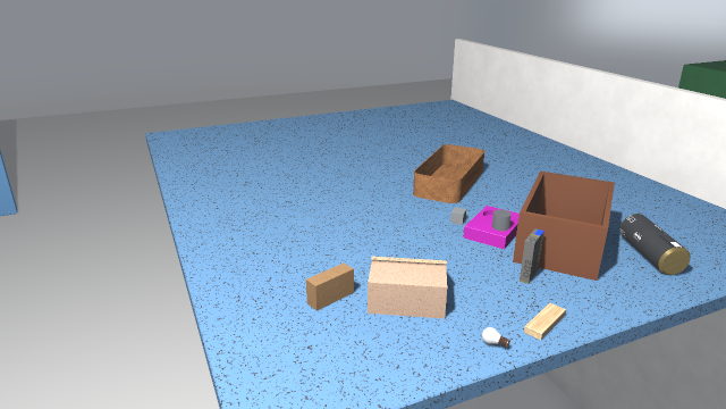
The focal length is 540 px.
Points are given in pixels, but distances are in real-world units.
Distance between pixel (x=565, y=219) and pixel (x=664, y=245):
17.5 centimetres
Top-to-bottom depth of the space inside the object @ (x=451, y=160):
5.2 centimetres
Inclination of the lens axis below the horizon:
24 deg
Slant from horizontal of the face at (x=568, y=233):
90 deg
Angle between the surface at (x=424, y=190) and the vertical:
0 deg
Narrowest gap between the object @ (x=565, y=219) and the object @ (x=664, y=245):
2.4 centimetres
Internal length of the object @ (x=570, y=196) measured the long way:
19.6 centimetres
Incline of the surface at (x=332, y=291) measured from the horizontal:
90 deg
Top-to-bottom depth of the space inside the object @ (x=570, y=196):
8.6 centimetres
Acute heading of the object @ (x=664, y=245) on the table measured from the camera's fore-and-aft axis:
4 deg
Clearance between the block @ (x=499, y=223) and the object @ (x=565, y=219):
0.8 centimetres
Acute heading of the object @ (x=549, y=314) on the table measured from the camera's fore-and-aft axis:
43 deg
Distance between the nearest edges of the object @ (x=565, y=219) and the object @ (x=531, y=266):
0.9 centimetres
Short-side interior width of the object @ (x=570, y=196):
11.9 centimetres
